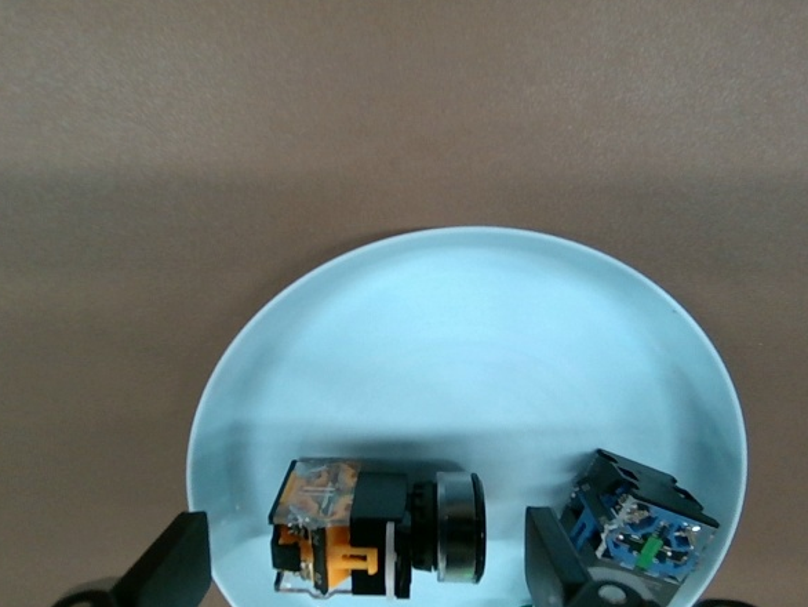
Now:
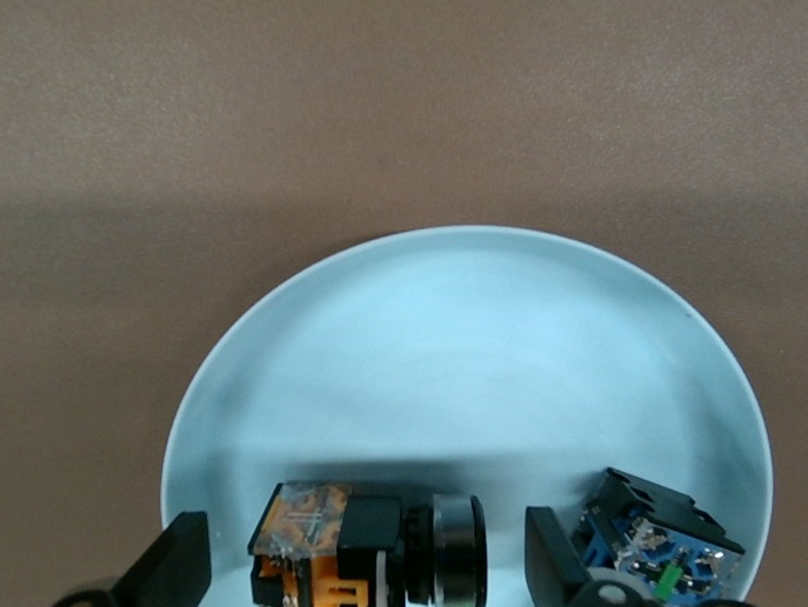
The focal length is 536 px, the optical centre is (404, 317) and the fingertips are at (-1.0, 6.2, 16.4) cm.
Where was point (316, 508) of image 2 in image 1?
[329, 483]
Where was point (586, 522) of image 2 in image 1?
[577, 498]
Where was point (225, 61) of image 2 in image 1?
[248, 66]
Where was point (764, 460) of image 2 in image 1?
[740, 444]
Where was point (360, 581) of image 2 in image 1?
[370, 549]
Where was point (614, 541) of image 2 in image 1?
[601, 515]
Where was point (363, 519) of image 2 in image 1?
[372, 493]
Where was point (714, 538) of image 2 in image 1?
[693, 514]
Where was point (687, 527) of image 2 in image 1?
[668, 504]
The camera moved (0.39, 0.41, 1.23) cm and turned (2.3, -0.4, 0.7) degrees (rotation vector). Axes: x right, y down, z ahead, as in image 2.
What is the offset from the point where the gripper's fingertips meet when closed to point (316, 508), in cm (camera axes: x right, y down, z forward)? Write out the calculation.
Same point in image 1: (329, 483)
Lens distortion: small
Corrected for the turn = (329, 483) rotated by (-2.3, 0.4, -0.7) degrees = (334, 508)
Shift in x = 334 − 316 = 18 px
Pixels from centre = 334 − 404 = -70 px
Depth = (focal length × move right − pixels from centre × move ahead) / shift = (536 × 0.39 − (-70) × 1.23) / 18 = (209.04 − (-86.1)) / 18 = 295.14 / 18 = 16.4 cm
Right of the camera = (x − centre x) × depth / focal length = (316 − 404) × 16.4 / 536 = -2.7 cm
Down from the camera = (y − centre y) × depth / focal length = (508 − 317) × 16.4 / 536 = 5.8 cm
Offset = (right, down, depth) − fingertips = (-2.7, 5.8, 16.4) − (-1.0, 6.2, 16.4) = (-1.7, -0.4, 0.0) cm
Between the fingers? yes
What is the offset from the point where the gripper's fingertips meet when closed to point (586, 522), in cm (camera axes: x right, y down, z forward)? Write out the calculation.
Same point in image 1: (577, 498)
Lens distortion: small
Corrected for the turn = (577, 498) rotated by (-2.3, 0.4, -0.7) degrees = (586, 521)
Shift in y = 521 − 522 = -1 px, too small to triangulate
Depth ≈ 17.2 cm
Right of the camera = (x − centre x) × depth / focal length = (586 − 404) × 17.2 / 536 = 5.8 cm
Down from the camera = (y − centre y) × depth / focal length = (522 − 317) × 17.2 / 536 = 6.6 cm
Offset = (right, down, depth) − fingertips = (5.8, 6.6, 17.2) − (-1.0, 6.2, 16.4) = (6.8, 0.4, 0.8) cm
Between the fingers? no
